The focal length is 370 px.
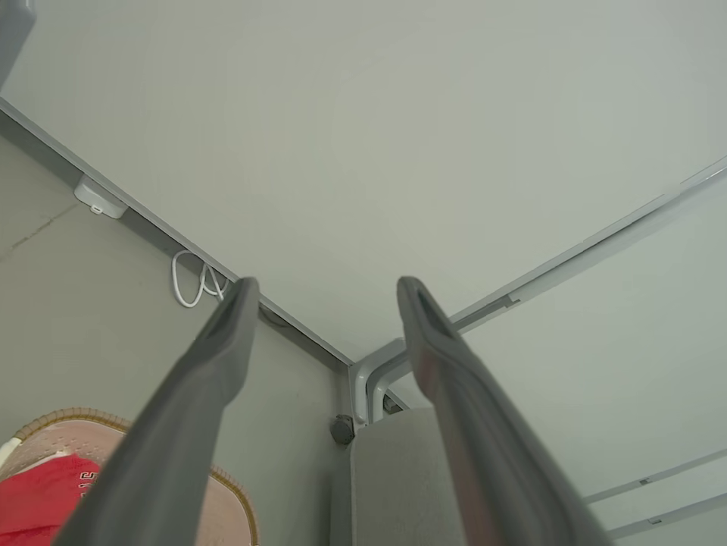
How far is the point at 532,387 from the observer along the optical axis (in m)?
1.079

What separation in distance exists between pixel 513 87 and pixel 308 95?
0.333 meters

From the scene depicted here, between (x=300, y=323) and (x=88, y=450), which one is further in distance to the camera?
(x=300, y=323)

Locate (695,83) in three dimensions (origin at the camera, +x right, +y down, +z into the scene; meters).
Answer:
(0.552, -0.315, 0.610)

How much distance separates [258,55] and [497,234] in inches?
21.80

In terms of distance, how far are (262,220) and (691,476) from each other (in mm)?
1626

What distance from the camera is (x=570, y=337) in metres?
0.961

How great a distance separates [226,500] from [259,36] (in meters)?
0.640

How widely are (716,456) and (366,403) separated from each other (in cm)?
124.7

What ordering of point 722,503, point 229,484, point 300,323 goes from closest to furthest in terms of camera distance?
1. point 229,484
2. point 300,323
3. point 722,503

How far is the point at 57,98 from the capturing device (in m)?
0.554

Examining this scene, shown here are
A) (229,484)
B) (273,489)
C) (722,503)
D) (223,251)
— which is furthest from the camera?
(722,503)

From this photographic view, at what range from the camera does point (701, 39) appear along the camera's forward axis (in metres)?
0.568

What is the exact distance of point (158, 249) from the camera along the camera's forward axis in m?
0.756

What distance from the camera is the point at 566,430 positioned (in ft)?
3.969

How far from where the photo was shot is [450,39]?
552mm

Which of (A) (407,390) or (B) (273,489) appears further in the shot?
(A) (407,390)

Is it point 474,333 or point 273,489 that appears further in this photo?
point 474,333

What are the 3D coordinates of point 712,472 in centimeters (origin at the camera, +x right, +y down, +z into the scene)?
(115.3, 66.1, 124.0)

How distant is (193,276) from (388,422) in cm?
51.2

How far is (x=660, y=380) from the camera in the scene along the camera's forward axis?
42.15 inches

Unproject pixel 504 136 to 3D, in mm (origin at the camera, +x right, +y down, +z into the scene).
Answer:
(246, -239, 649)

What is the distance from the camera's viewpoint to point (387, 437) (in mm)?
694
